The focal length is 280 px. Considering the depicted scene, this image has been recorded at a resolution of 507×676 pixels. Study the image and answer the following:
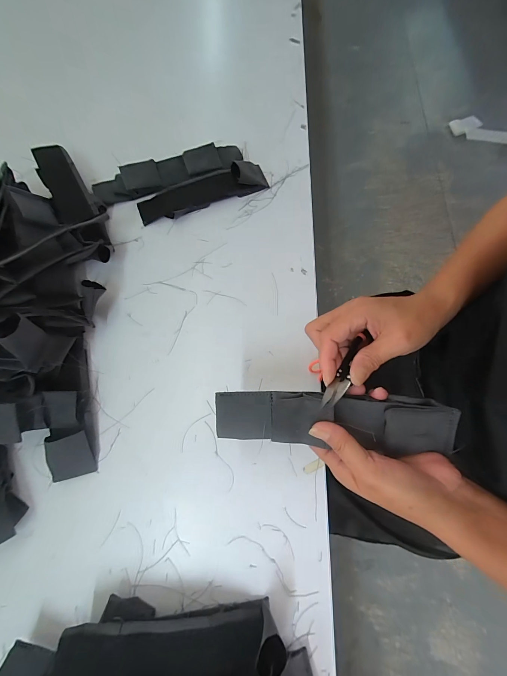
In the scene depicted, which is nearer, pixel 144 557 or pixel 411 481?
pixel 411 481

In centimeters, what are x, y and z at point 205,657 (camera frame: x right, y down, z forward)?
(-4.3, 28.5, 25.2)

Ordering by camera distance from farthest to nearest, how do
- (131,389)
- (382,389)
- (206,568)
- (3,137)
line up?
(3,137) > (131,389) > (206,568) > (382,389)

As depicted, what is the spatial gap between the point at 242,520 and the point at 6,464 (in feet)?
0.91

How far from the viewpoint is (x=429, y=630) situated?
36.80 inches

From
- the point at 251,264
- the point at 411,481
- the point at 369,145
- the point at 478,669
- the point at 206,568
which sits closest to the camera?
the point at 411,481

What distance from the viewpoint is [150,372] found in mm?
361

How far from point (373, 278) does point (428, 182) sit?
58.0 cm

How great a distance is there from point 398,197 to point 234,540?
1.51 m

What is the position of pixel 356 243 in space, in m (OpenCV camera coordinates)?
(0.470, -0.427, 1.287)

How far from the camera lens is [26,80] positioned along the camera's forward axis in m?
0.46

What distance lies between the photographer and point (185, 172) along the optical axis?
437 mm

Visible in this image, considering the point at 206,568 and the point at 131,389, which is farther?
the point at 131,389

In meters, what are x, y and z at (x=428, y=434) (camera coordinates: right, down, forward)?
(0.135, 0.075, 0.219)

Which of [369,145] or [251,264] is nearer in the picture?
[251,264]

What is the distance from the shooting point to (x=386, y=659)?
3.020ft

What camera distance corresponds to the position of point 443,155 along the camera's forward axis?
1360mm

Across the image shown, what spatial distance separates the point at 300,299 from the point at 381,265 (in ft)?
3.38

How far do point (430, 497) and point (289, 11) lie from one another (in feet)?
2.67

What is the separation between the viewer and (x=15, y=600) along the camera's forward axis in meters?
0.30

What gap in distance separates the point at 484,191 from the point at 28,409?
183.5 centimetres

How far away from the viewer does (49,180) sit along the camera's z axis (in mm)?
410

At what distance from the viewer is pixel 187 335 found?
0.37 m
